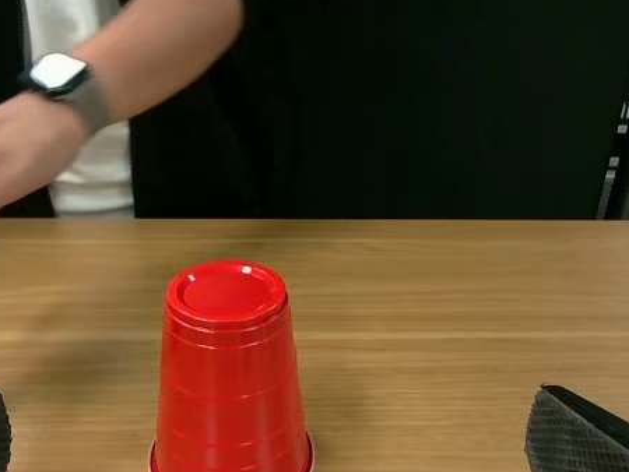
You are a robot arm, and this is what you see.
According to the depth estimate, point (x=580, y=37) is 31.5 inches from the camera.
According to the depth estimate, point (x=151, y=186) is 25.2 inches from the camera.
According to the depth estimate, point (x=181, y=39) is 16.0 inches from the camera.
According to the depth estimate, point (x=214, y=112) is 24.3 inches from the camera.
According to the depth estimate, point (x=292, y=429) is 11.5 inches from the camera.
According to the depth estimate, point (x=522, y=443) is 13.6 inches from the camera.
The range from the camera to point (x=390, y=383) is 15.3 inches.
